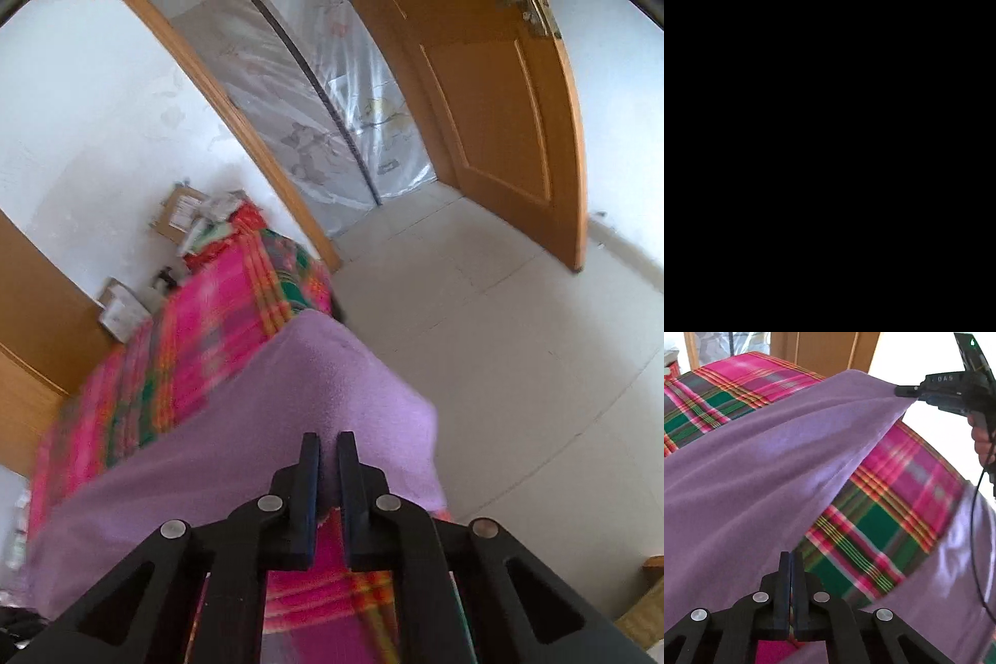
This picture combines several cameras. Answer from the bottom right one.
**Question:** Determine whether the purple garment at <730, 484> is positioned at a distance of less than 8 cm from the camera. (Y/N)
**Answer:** N

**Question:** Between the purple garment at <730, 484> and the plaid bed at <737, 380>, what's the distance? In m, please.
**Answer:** 0.23 m

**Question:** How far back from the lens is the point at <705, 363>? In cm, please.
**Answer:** 102 cm

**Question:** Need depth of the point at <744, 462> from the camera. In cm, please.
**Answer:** 17 cm

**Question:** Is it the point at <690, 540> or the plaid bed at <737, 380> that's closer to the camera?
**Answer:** the point at <690, 540>

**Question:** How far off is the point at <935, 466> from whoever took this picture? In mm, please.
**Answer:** 253 mm

